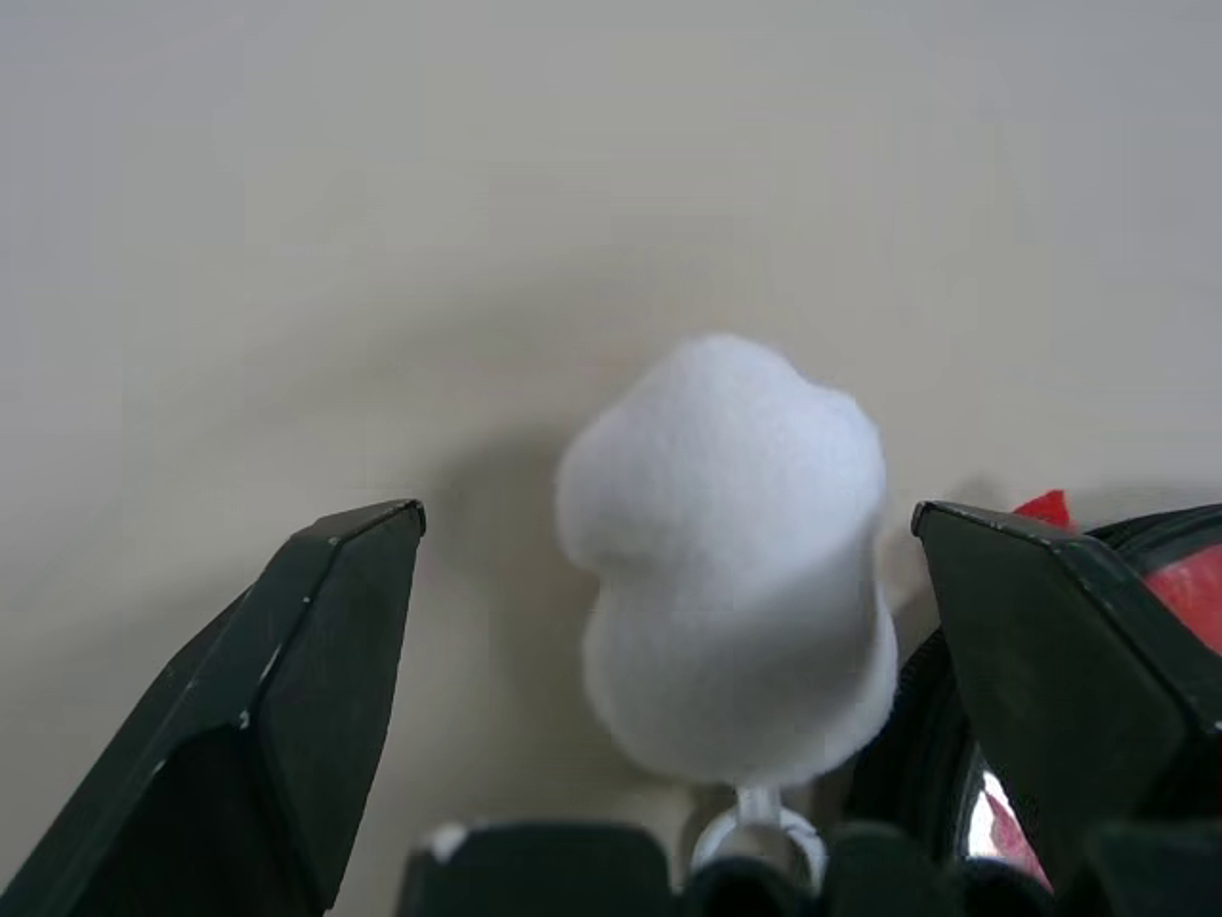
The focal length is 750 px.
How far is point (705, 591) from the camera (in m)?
0.088
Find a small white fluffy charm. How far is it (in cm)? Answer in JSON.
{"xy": [737, 556], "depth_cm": 8.8}
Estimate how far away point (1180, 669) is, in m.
0.061
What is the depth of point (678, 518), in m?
0.089
